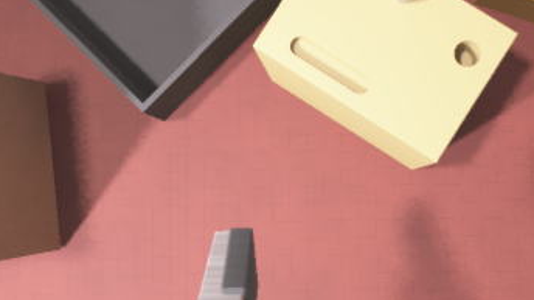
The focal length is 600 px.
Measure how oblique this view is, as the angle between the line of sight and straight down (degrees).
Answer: 7 deg
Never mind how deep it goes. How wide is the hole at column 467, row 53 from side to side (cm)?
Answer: 1 centimetre
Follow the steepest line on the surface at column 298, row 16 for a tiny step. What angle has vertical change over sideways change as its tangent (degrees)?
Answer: 0 deg
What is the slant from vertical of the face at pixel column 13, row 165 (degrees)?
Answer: 12 deg
